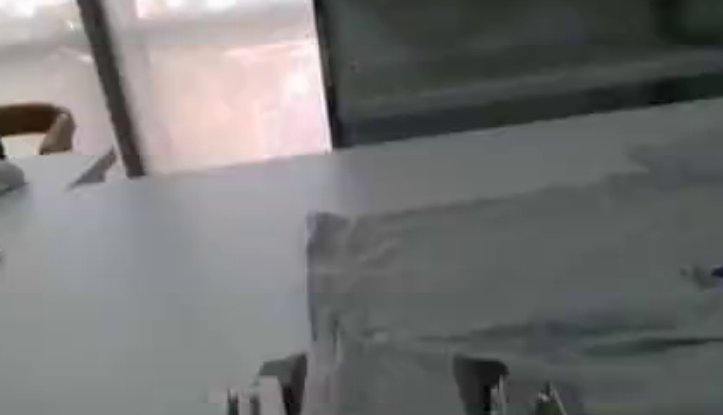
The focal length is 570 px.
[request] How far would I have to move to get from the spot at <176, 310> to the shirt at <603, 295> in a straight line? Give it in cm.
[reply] about 30.0cm
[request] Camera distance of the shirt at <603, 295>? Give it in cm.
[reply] about 37.2cm
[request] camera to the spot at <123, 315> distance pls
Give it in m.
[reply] about 0.421m
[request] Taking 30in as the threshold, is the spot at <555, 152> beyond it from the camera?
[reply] no
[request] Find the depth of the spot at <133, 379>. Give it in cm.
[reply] about 34.6cm
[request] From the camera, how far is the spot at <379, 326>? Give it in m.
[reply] about 0.369m
